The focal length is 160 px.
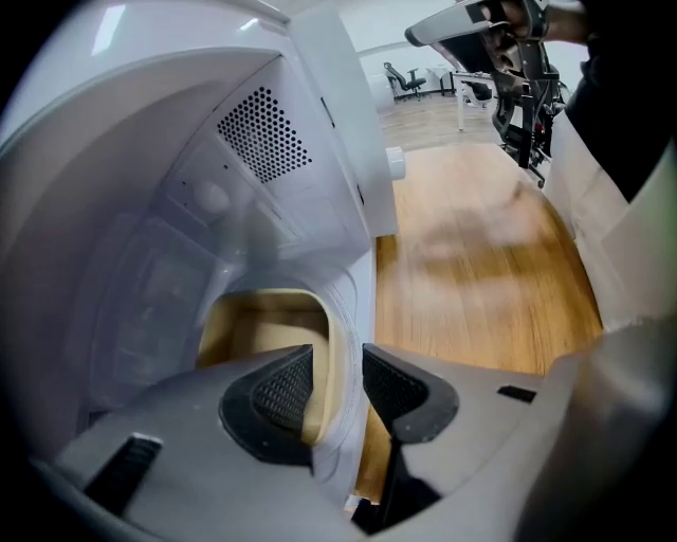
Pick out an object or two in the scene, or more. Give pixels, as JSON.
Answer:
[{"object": "food container", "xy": [266, 340]}]

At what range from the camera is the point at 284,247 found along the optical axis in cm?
19.6

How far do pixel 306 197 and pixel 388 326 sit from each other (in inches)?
6.38

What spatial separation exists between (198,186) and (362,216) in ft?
0.54

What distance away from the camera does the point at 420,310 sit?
0.17m

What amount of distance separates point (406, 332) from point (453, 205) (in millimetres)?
209

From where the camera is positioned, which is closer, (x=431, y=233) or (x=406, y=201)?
(x=431, y=233)

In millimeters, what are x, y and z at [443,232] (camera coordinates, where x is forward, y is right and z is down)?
(201, 153, -56)

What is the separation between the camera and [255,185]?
0.12 metres

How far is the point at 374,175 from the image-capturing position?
142mm

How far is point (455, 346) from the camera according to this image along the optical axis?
13.9cm

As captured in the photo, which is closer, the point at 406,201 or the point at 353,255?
the point at 353,255

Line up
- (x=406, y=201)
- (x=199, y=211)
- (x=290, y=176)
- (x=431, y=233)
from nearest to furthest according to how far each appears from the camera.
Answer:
(x=290, y=176)
(x=199, y=211)
(x=431, y=233)
(x=406, y=201)

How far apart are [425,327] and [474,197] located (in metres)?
0.23

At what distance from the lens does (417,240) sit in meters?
0.21

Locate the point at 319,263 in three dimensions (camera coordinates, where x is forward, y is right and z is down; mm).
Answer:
(186, -19, -10)

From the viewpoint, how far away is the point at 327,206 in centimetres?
13.5

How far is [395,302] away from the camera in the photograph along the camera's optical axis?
0.614 ft
